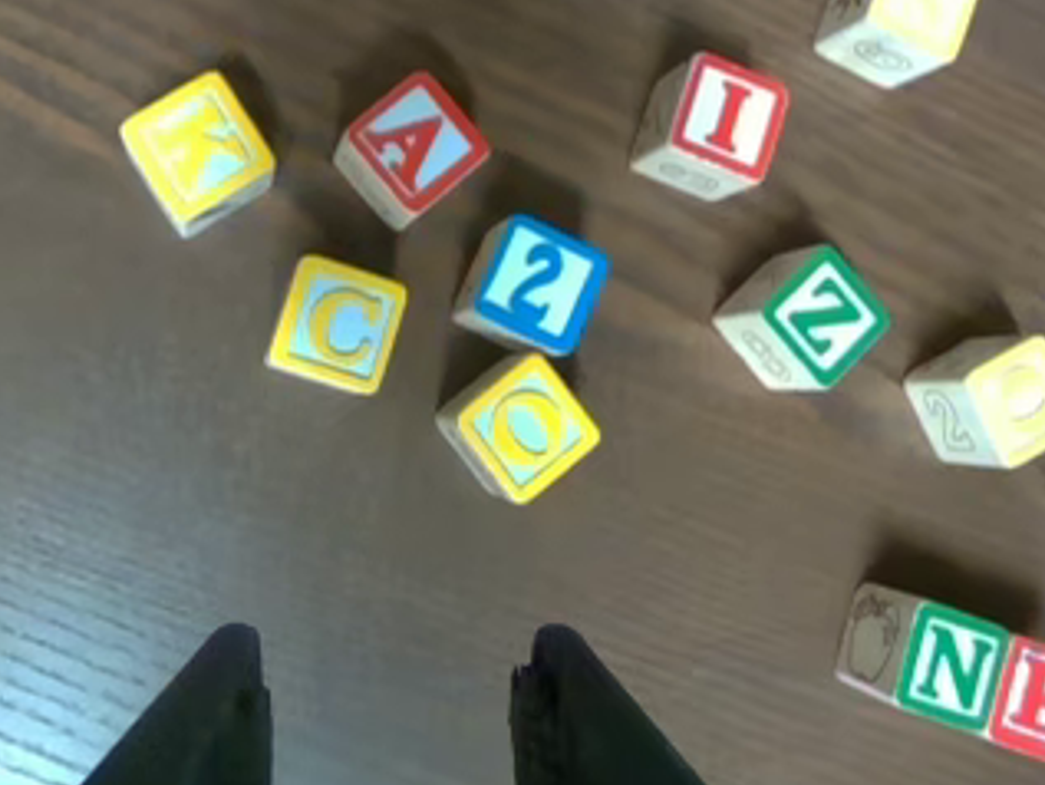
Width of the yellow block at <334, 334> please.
0.029 meters
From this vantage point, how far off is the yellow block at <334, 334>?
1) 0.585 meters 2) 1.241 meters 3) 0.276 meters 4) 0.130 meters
3
